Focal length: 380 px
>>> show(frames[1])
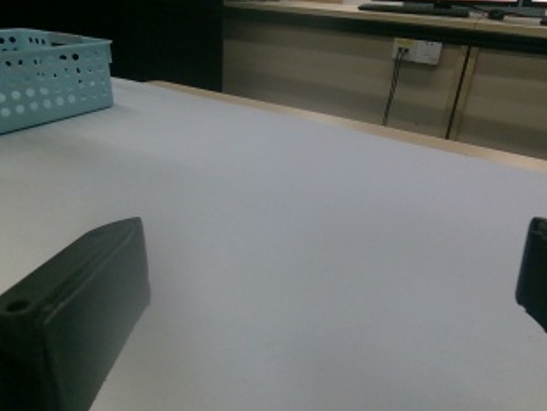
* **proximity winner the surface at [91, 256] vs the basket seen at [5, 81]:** the surface at [91, 256]
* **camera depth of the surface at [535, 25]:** 115.9 centimeters
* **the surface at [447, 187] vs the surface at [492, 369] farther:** the surface at [447, 187]
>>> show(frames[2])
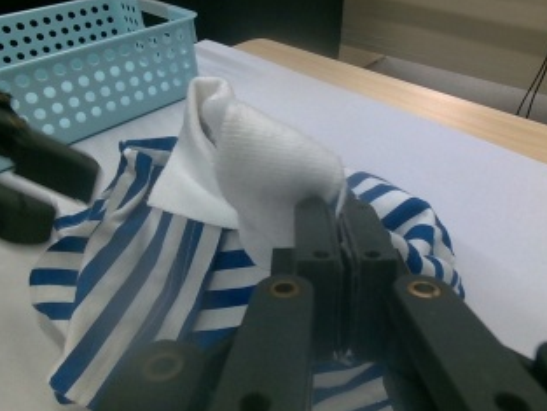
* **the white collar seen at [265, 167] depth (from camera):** 11.3 centimeters
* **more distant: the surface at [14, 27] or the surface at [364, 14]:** the surface at [364, 14]
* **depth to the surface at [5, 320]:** 23.6 centimeters
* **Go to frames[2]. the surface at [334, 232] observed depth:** 8.9 centimeters
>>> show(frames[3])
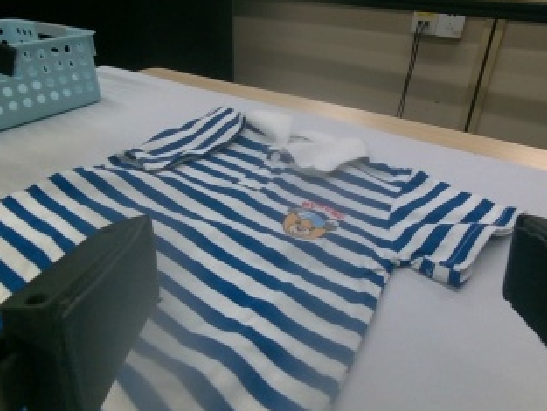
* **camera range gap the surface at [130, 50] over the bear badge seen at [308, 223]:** 85.2 centimeters
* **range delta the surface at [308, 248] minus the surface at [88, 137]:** -16.4 centimeters
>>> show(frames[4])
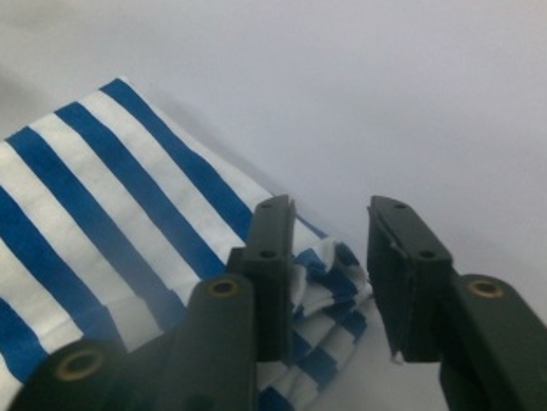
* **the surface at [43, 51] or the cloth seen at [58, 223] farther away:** the surface at [43, 51]
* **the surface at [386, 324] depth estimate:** 8.6 centimeters
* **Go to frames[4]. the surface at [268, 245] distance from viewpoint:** 7.9 centimeters
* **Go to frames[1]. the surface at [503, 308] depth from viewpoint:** 21.1 centimeters
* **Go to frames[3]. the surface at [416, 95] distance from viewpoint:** 137.4 centimeters
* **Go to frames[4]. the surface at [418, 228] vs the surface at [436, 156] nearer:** the surface at [418, 228]
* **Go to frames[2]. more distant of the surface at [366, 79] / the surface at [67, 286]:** the surface at [366, 79]
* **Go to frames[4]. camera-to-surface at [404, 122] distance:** 16.2 centimeters
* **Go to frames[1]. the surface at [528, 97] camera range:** 121.5 centimeters
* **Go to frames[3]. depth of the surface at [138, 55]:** 114.7 centimeters
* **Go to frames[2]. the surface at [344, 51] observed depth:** 161.9 centimeters
